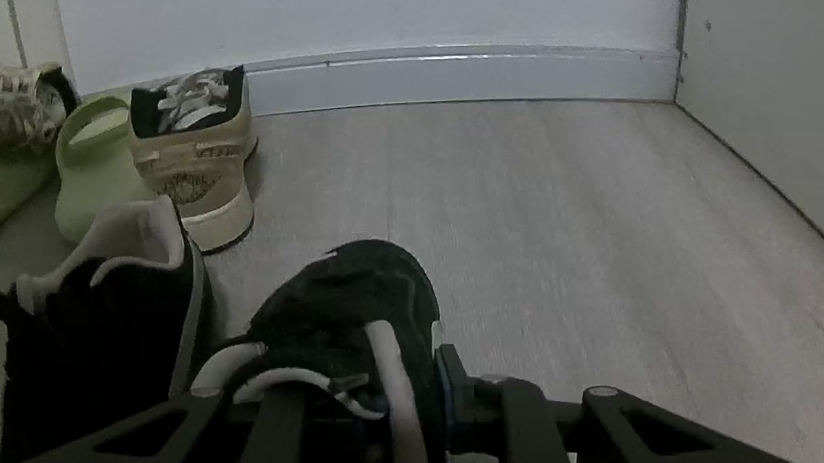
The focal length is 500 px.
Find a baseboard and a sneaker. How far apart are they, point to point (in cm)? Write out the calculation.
Baseboard: pixel (466, 73), depth ~ 54.8 cm
Sneaker: pixel (194, 140), depth ~ 31.4 cm
Offset in the image plane ~ 24.1 cm
Depth offset = 54.8 - 31.4 = 23.4 cm
Straight-line distance = sqrt(offset in the image plane**2 + depth offset**2) = sqrt(24.1**2 + 23.4**2) = 33.6 cm
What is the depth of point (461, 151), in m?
0.467
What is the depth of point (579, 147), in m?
0.468
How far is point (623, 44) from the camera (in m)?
0.535
